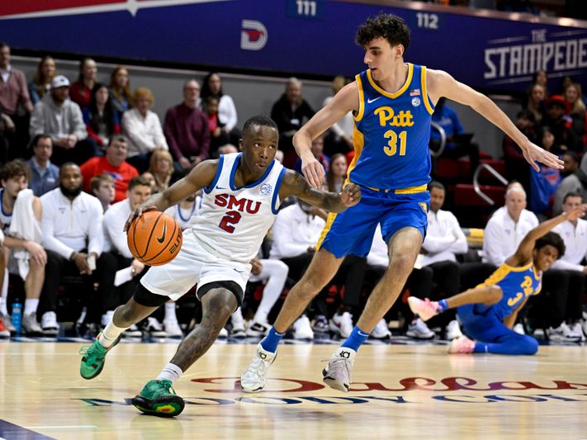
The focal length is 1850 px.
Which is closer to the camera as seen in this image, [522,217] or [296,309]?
[296,309]

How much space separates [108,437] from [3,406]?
1587mm

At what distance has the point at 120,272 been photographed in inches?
678

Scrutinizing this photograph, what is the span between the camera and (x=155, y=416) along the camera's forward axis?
8.38m

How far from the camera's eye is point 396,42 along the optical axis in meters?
10.0

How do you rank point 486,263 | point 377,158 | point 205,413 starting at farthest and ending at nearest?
point 486,263
point 377,158
point 205,413

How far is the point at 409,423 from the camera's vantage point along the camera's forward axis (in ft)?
27.7

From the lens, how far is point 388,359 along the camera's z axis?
1476 cm

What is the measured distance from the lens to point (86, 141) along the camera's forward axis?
20474 millimetres

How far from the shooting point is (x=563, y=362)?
15.3 meters

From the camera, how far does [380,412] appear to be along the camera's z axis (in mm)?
9129

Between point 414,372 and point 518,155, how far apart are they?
1234 centimetres

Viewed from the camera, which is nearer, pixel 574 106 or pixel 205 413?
pixel 205 413

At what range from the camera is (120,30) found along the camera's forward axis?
23.0 meters

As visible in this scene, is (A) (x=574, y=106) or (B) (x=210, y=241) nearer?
(B) (x=210, y=241)

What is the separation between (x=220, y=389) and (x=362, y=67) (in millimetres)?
15917

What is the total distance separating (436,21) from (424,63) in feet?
2.12

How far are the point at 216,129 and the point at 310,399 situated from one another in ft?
41.7

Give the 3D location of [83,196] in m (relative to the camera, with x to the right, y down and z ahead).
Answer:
(-2.03, -0.22, 17.89)

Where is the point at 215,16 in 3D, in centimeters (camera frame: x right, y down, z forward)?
(-101, -266, 2417)

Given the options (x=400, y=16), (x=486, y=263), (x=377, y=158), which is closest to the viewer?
(x=377, y=158)

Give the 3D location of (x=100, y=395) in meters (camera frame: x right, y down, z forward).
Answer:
(-1.01, 0.92, 9.71)

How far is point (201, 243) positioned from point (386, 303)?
102cm
